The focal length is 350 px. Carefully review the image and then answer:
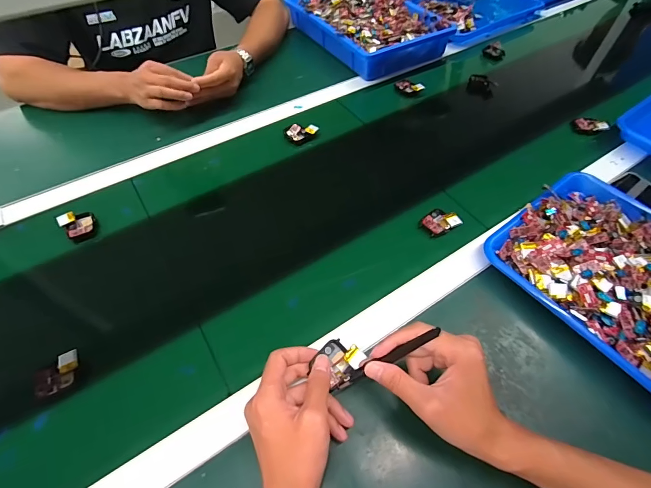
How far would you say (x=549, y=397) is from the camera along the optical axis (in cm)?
37.4

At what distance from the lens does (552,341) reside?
1.315 feet

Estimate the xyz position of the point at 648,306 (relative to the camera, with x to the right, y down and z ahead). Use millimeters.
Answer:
(371, 72, 394)

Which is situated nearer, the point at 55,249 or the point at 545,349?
the point at 545,349

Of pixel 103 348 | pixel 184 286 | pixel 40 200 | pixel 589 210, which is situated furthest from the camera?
pixel 184 286

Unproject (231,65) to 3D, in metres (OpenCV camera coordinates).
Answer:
(-0.174, -0.333, 0.640)

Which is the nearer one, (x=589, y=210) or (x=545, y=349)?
(x=545, y=349)

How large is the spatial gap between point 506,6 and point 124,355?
50.58 inches

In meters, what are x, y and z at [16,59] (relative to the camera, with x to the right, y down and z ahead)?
(-0.558, -0.334, 0.626)

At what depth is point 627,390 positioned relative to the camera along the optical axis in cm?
36.2

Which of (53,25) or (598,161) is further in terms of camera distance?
(53,25)

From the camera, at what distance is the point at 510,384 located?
1.244 feet

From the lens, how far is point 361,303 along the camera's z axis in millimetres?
456

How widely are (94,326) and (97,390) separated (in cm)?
43.6

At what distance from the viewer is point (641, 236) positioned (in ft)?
1.490

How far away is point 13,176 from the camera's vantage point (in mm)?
601

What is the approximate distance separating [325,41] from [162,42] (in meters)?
0.383

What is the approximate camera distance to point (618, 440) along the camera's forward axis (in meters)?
0.355

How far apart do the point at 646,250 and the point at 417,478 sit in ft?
1.354

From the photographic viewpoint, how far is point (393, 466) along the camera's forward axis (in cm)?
34.0

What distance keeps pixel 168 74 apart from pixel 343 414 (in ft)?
1.957

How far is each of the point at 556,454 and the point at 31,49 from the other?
98.1 centimetres

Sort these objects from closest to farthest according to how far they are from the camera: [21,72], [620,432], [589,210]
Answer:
[620,432] < [589,210] < [21,72]
